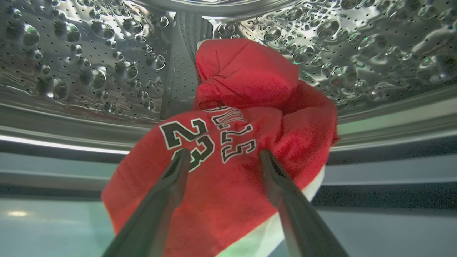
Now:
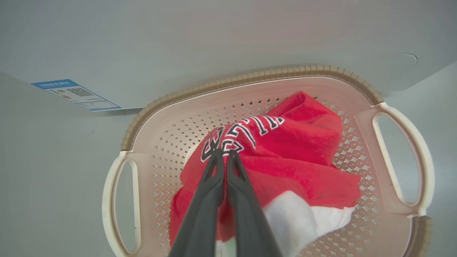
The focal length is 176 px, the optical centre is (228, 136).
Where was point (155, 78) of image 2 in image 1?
out of view
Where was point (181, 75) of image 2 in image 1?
out of view
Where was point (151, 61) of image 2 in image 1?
out of view
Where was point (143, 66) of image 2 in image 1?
out of view
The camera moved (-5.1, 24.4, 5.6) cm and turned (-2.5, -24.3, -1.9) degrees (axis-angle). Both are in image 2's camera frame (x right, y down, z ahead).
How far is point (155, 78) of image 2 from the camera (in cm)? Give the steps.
Same point in image 1: out of view, so can't triangulate
Depth: about 21.8 cm
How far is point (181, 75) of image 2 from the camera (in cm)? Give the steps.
Same point in image 1: out of view, so can't triangulate
Depth: about 21.8 cm
